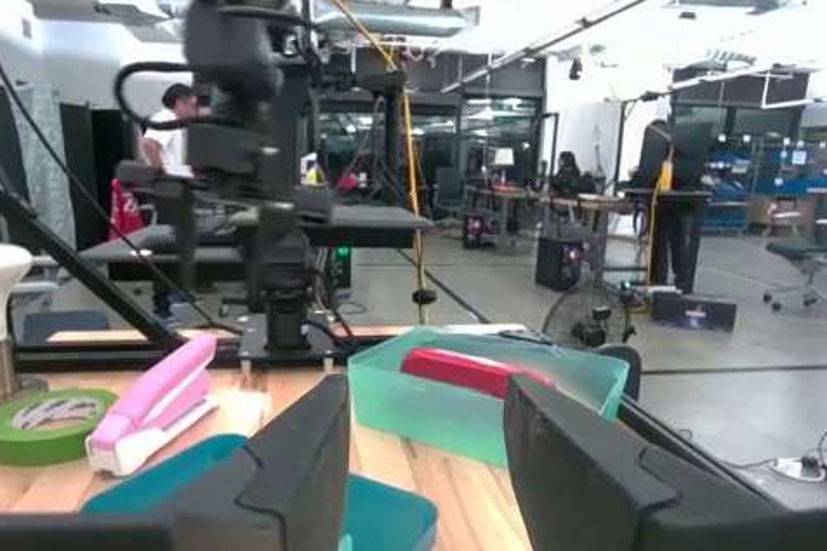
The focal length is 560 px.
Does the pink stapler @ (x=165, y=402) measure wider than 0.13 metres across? no
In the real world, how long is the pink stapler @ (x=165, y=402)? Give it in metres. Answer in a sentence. Taking its longest dimension, the pink stapler @ (x=165, y=402) measures about 0.145 metres.
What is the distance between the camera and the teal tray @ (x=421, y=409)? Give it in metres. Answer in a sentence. Seen from the camera, the teal tray @ (x=421, y=409) lies at a depth of 0.545 metres.
